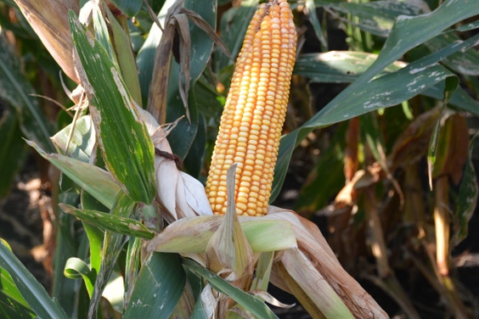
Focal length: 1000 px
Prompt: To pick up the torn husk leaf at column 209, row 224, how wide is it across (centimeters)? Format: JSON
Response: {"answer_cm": 2.9}

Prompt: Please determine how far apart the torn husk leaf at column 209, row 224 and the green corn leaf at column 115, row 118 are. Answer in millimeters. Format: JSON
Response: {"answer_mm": 108}

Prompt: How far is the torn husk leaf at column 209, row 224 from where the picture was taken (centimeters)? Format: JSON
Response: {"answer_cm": 75.8}

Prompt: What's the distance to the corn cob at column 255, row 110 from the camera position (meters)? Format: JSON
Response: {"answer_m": 0.826}

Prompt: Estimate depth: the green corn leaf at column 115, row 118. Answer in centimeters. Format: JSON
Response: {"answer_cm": 77.0}

